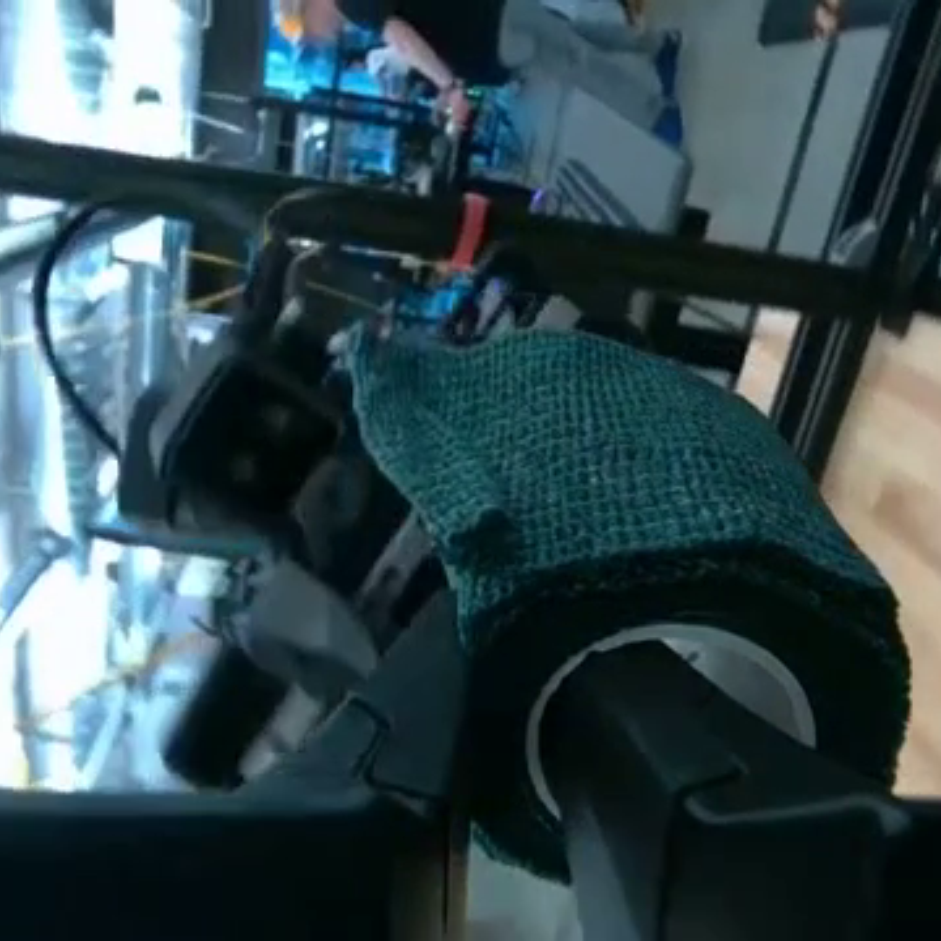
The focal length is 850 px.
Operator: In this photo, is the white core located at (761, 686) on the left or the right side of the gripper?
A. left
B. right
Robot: B.
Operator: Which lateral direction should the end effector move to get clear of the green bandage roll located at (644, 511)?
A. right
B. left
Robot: B.
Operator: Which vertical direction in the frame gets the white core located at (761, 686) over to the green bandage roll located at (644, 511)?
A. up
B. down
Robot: A.
